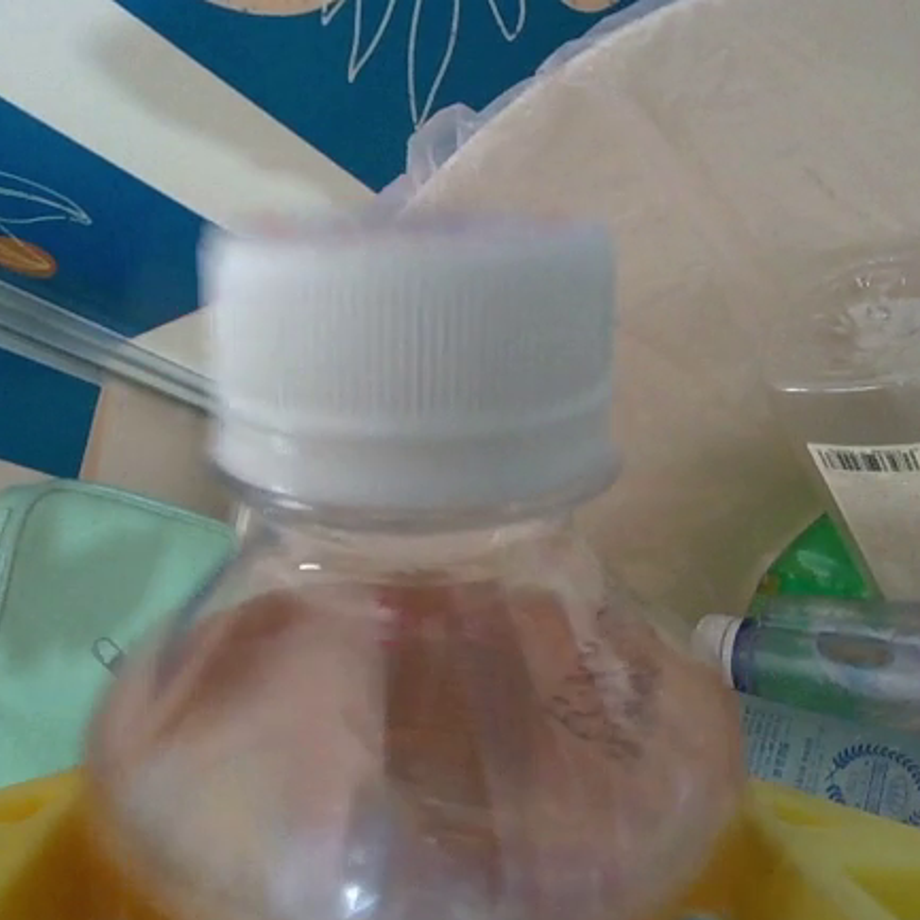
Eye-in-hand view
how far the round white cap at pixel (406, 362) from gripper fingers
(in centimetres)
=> 5.1 cm
